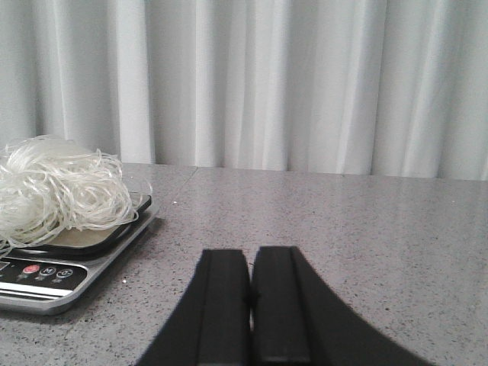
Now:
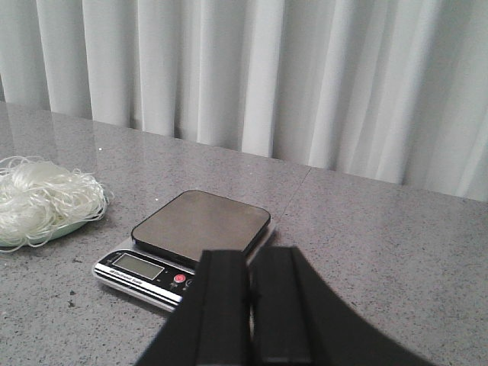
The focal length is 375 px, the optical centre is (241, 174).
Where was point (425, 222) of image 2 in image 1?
[312, 193]
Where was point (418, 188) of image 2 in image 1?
[302, 172]
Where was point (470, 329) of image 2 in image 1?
[369, 264]
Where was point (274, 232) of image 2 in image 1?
[160, 219]
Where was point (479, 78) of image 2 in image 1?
[334, 60]
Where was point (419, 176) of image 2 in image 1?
[301, 161]
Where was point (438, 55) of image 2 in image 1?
[297, 41]
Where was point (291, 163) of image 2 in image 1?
[177, 166]
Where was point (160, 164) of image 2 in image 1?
hidden
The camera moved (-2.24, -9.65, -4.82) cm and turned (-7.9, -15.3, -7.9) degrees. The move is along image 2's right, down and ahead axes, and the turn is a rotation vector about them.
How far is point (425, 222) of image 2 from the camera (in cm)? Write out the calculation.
In image 1: (312, 193)
Lens distortion: small
Without the rotation = (312, 193) rotated by (7.9, 15.3, 7.9) degrees = (424, 158)
Parallax in y = 158 − 222 = -64 px
Pixels from centre = 158 − 174 = -16 px
Depth = (focal length × move down − pixels from centre × move ahead) / parallax = (375 × (-9.65) − (-16) × (-4.82)) / (-64) = (-3618.75 − 77.12) / (-64) = -3695.87 / (-64) = 57.7 cm
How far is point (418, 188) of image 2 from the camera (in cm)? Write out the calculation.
In image 1: (302, 172)
Lens distortion: small
Without the rotation = (302, 172) rotated by (7.9, 15.3, 7.9) degrees = (417, 134)
Parallax in y = 134 − 188 = -54 px
Pixels from centre = 134 − 174 = -40 px
Depth = (focal length × move down − pixels from centre × move ahead) / parallax = (375 × (-9.65) − (-40) × (-4.82)) / (-54) = (-3618.75 − 192.8) / (-54) = -3811.55 / (-54) = 70.6 cm
